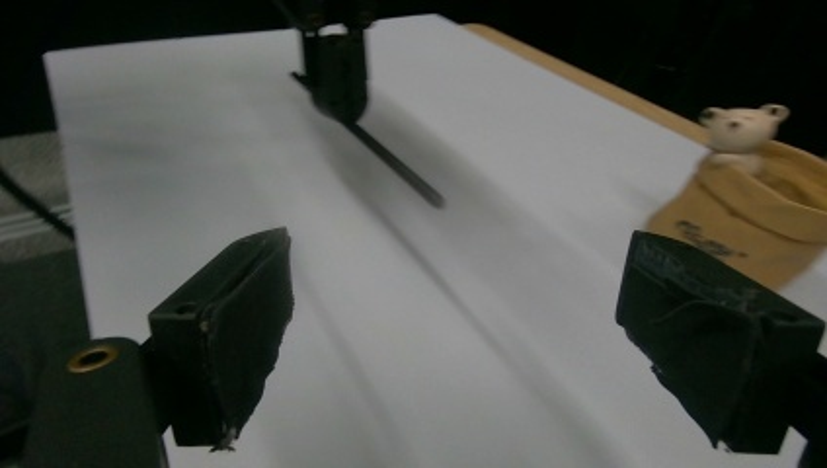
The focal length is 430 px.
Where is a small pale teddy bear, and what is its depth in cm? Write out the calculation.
Position in the image: (742, 129)
Endpoints: (744, 109), (748, 172)
Size in the image = √((748 − 744)² + (172 − 109)²) = 63 px
Real size ≈ 3.3 cm
Depth = focal length × real size / size in the image = 430 × 3.3 / 63 = 22.5 cm
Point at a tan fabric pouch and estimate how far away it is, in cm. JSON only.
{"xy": [749, 219], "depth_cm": 22.3}
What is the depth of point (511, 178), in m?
0.34
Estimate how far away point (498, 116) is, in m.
0.42
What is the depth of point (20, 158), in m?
1.29
